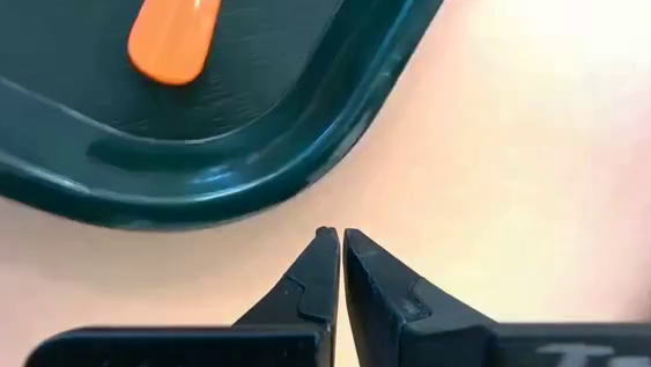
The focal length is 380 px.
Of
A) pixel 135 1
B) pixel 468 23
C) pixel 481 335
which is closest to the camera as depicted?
pixel 481 335

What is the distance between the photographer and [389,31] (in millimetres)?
134

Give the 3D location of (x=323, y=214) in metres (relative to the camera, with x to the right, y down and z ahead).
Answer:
(-0.001, 0.013, 0.152)

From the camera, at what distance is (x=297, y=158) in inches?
5.32

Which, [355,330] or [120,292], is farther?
[120,292]

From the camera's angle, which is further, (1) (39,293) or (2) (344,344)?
(2) (344,344)

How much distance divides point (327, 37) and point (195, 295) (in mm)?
109

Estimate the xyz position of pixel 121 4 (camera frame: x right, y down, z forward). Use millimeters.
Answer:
(-63, -55, 113)

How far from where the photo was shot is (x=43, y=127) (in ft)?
0.370

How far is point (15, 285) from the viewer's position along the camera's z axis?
4.74 inches

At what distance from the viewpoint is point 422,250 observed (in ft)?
0.577

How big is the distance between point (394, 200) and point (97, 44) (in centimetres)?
12.2

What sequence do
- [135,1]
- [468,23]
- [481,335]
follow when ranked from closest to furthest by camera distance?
[481,335], [135,1], [468,23]

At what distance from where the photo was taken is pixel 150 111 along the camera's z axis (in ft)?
0.409

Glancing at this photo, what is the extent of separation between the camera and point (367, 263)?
0.271 ft

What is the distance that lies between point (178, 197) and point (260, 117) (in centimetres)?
4.0

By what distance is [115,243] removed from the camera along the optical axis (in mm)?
129

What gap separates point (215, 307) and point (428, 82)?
12.3cm

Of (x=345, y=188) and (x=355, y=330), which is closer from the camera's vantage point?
(x=355, y=330)

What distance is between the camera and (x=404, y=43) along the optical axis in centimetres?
13.6

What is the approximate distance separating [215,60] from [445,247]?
0.426 feet

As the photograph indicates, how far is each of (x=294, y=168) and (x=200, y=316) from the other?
69 mm

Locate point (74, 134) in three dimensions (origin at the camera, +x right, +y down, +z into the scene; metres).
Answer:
(-0.080, -0.015, 0.117)
